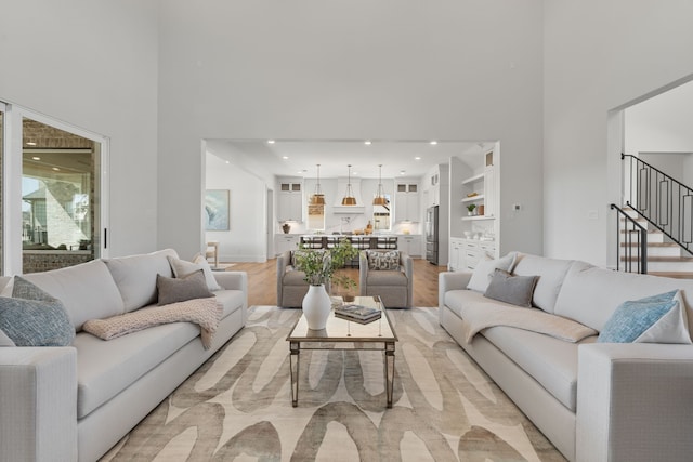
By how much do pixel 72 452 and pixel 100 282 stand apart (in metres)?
1.37

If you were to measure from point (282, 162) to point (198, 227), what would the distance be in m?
4.19

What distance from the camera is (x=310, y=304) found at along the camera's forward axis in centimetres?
258

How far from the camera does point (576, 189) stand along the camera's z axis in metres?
4.55

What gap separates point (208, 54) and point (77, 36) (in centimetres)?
178

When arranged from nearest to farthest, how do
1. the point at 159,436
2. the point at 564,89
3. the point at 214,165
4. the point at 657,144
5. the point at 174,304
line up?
the point at 159,436
the point at 174,304
the point at 564,89
the point at 657,144
the point at 214,165

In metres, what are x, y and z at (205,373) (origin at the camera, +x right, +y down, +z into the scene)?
(-1.12, 1.13, 2.76)

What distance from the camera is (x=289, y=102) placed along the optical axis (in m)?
5.17

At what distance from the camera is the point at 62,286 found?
2.30 meters

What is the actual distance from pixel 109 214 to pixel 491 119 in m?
5.36

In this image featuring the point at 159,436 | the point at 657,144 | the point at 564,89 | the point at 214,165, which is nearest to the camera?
the point at 159,436

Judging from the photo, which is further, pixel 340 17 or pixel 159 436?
pixel 340 17

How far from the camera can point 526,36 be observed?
5195 mm

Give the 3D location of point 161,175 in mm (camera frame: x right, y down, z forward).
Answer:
(-2740, -820, 5164)

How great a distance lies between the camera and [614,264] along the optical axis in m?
4.11

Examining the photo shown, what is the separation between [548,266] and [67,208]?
4.83 meters

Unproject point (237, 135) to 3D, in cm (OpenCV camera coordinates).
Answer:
(-162, -142, 519)

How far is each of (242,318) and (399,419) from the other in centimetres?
225

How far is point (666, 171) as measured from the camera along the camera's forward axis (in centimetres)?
643

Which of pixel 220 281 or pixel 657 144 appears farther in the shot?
pixel 657 144

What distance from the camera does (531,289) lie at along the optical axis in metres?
3.12

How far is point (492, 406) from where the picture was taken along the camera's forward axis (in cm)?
229
